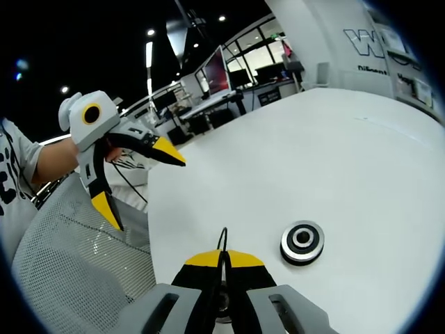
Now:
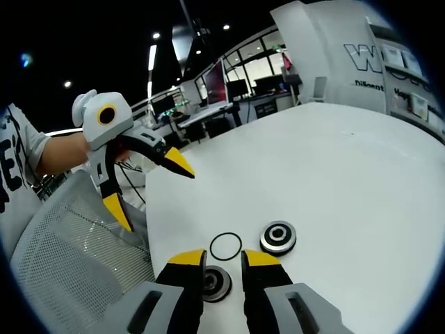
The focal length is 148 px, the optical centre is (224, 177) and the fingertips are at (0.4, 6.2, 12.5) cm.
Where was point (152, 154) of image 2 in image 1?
[141, 147]
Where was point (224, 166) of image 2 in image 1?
[230, 157]
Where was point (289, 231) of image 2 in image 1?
[317, 234]
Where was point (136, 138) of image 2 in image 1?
[124, 134]
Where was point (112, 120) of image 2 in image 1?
[97, 119]
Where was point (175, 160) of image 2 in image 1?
[164, 149]
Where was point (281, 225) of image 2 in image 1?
[307, 226]
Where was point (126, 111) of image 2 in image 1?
[110, 108]
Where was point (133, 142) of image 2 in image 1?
[121, 139]
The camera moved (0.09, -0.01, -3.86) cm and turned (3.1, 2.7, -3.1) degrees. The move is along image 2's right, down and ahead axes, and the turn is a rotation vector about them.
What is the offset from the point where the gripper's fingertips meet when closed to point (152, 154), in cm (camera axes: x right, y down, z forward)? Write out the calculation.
Same point in image 1: (141, 147)
Lens distortion: too large to triangulate
Depth by eye ≈ 17.8 cm
Right of the camera ≈ -9.5 cm
Down from the camera ≈ -3.0 cm
Offset = (right, down, depth) - fingertips = (-9.5, -3.0, 17.8) - (0.4, 6.2, 12.5) = (-9.9, -9.2, 5.3) cm
Would the fingertips close on that exact spot? no
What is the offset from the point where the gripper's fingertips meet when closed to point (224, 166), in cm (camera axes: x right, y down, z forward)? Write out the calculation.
Same point in image 1: (230, 157)
Lens distortion: small
Corrected for the turn = (230, 157) rotated by (-3.1, -2.7, 3.1) degrees = (224, 165)
Shift in y = 165 - 166 = -1 px, too small to triangulate
Depth by eye ≈ 36.3 cm
Right of the camera ≈ 0.2 cm
Down from the camera ≈ -2.6 cm
Offset = (right, down, depth) - fingertips = (0.2, -2.6, 36.3) - (0.4, 6.2, 12.5) = (-0.2, -8.8, 23.8) cm
Would the fingertips close on that exact spot? no
